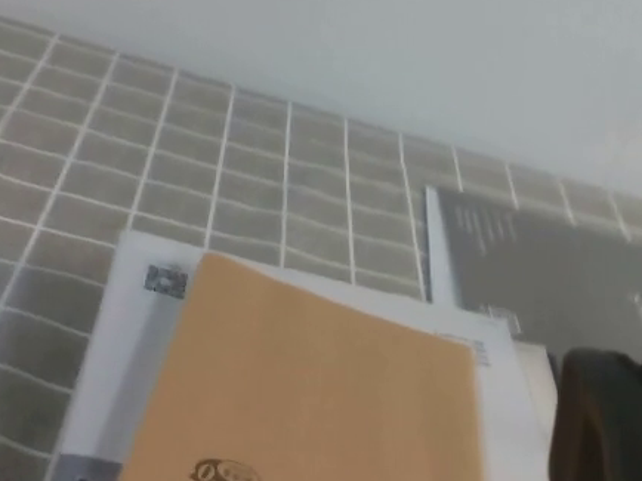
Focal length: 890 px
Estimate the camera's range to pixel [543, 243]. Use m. 0.682 m
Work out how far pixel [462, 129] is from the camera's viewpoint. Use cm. 75.8 cm
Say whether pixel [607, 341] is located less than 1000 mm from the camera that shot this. Yes
